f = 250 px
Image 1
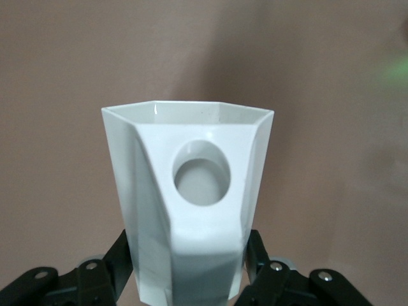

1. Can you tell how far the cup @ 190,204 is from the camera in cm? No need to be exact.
about 11 cm
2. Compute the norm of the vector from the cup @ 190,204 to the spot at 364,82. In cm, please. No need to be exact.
about 62 cm
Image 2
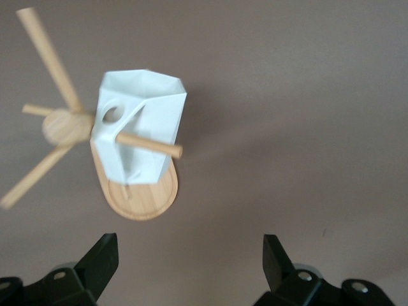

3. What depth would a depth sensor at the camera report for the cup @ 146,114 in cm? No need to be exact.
about 21 cm
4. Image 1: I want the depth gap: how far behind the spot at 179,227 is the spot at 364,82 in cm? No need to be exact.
about 46 cm
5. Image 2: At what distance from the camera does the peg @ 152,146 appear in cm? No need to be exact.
about 19 cm
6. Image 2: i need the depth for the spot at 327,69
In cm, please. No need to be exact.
about 51 cm
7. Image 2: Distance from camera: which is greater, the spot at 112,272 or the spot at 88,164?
the spot at 88,164
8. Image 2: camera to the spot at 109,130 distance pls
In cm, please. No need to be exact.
about 20 cm
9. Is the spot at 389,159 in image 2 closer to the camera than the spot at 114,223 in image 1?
nope
